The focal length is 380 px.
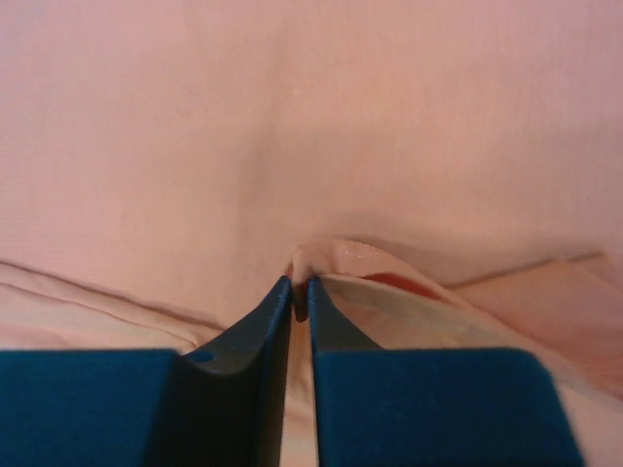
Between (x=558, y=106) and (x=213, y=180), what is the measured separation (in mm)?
148

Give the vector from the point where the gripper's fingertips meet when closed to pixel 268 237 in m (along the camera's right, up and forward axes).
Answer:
(-0.016, 0.019, 0.034)

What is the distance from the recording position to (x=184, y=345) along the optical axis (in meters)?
0.205

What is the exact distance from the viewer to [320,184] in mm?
171

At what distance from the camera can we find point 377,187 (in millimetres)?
164

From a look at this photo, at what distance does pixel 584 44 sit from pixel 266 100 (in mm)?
124

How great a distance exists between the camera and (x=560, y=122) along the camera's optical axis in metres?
0.142

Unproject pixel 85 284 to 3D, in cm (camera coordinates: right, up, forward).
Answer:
(-13.3, -2.8, 22.0)

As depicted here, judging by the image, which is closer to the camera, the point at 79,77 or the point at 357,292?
the point at 357,292

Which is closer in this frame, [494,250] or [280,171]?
[494,250]

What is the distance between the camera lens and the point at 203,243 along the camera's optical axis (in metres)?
0.193

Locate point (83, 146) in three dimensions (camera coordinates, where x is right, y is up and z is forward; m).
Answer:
(-0.125, 0.048, 0.204)

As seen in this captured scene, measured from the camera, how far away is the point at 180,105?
0.604 ft

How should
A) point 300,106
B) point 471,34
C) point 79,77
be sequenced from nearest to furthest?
point 471,34, point 300,106, point 79,77

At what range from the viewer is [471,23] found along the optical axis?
0.474ft

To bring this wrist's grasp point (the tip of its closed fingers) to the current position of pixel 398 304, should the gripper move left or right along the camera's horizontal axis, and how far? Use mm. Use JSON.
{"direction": "right", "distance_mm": 41}

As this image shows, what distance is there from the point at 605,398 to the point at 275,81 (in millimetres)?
186

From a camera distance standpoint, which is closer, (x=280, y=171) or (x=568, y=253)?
(x=568, y=253)

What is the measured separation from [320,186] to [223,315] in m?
0.085

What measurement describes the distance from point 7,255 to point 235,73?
18.7cm

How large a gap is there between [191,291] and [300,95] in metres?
0.113

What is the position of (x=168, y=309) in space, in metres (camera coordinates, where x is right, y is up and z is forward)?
(-0.079, -0.040, 0.206)

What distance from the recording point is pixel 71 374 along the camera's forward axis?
0.033 meters

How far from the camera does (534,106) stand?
0.143 m

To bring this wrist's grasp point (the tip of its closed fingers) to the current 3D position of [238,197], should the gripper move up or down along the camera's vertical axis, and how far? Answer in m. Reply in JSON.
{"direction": "up", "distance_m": 0.038}

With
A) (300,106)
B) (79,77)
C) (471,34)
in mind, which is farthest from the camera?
(79,77)

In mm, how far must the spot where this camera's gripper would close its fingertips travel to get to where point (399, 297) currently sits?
41
